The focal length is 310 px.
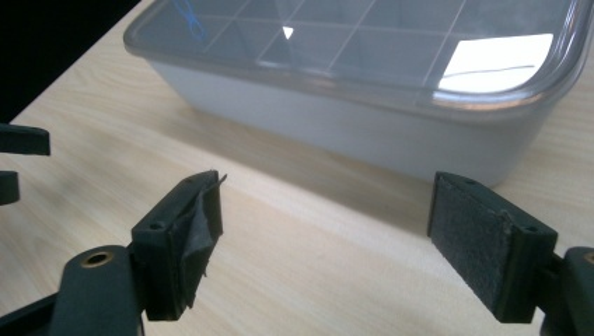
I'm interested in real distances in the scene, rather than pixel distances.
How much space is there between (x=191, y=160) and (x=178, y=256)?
220mm

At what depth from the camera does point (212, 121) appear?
11.68 inches

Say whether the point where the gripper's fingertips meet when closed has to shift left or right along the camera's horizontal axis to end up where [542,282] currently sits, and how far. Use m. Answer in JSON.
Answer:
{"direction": "right", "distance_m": 0.045}

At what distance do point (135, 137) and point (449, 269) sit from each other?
30.8cm

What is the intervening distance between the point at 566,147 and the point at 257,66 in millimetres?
196

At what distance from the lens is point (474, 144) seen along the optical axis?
0.148 meters

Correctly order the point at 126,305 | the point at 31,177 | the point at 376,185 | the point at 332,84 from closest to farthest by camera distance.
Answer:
1. the point at 126,305
2. the point at 332,84
3. the point at 376,185
4. the point at 31,177

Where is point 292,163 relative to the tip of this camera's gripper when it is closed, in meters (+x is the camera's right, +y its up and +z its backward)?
(-0.012, 0.010, -0.130)

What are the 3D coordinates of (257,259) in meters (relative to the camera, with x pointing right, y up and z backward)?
(-0.027, -0.063, -0.209)

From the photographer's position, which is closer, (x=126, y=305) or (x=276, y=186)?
(x=126, y=305)

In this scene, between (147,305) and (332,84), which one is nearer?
(147,305)

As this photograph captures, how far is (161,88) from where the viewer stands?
351 millimetres

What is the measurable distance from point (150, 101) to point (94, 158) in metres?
0.085

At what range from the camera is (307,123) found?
8.30 inches

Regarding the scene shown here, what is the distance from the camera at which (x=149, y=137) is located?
1.024 ft

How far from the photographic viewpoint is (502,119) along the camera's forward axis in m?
0.124

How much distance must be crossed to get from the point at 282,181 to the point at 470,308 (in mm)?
143

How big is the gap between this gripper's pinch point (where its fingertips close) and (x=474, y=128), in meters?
0.079

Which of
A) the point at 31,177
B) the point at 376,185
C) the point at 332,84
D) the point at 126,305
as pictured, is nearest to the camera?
the point at 126,305

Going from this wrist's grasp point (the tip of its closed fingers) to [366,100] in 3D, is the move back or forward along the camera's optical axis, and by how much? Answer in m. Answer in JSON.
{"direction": "forward", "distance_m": 0.037}

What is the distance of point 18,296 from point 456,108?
1.150 feet

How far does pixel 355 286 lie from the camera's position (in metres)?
0.182

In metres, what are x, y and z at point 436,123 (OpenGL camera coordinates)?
(0.067, 0.021, -0.146)

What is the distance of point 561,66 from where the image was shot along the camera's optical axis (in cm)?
12.1

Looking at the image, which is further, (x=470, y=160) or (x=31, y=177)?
(x=31, y=177)

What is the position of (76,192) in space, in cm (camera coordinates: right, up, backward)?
(-21.9, -2.5, -30.1)

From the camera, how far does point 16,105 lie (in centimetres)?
48.9
